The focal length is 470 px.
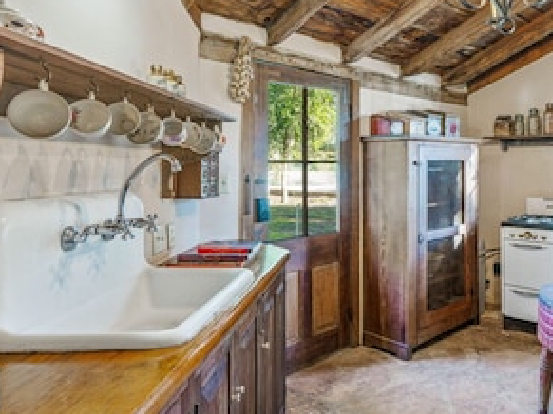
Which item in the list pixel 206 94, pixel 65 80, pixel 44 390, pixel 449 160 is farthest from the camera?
pixel 449 160

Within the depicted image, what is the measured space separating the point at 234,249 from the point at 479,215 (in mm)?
2867

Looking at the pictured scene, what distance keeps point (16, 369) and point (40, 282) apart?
0.31 m

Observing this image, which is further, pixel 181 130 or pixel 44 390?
pixel 181 130

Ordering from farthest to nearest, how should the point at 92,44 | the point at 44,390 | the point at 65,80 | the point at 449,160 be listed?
the point at 449,160 > the point at 92,44 > the point at 65,80 > the point at 44,390

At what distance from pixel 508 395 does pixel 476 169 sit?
72.9 inches

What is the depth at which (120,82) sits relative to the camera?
1412 mm

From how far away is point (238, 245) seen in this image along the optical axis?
253 cm

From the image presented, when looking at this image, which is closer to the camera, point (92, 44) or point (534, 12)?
point (92, 44)

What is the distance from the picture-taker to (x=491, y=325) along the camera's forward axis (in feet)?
12.5

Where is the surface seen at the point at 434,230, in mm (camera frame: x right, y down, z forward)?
(1231, 184, 3491)

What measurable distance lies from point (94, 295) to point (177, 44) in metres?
1.37

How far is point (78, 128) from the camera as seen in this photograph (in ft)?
4.60

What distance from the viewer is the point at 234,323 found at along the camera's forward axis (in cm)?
149

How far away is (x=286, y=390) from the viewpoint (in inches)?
112

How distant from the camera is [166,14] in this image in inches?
94.1

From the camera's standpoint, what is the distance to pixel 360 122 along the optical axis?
11.8ft

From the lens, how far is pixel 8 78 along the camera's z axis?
130 centimetres

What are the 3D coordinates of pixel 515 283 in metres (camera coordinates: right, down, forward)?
(1.96, 0.64, 3.56)

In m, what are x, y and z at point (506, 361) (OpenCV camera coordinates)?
(1.61, 1.09, 3.10)

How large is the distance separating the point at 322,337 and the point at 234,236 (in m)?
1.03

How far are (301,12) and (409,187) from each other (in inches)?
54.6

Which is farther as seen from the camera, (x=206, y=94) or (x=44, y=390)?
(x=206, y=94)
